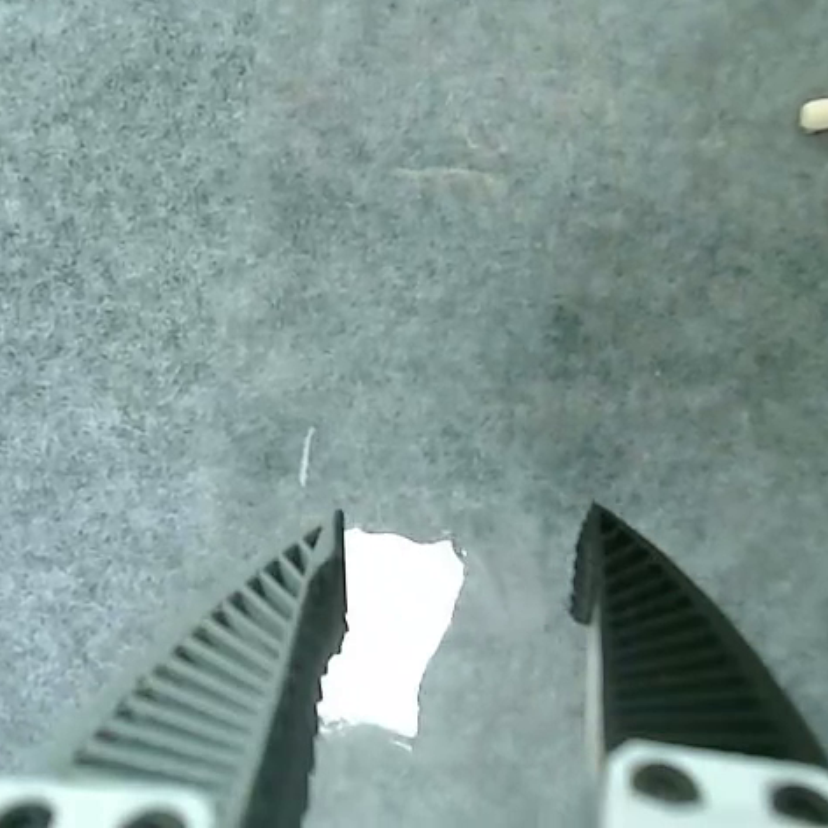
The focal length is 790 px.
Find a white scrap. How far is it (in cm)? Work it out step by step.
Location: (392, 627)
Edge pixels: (377, 727), (407, 538)
Apparent size = sqrt((407 - 377)**2 + (727 - 538)**2) = 191 px
Actual size ~ 4.6 cm
Distance from the camera = focal length * actual size / apparent size = 790 * 4.6 / 191 = 19.0 cm
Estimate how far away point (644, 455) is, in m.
0.173
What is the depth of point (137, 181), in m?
0.189
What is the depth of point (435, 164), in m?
0.176
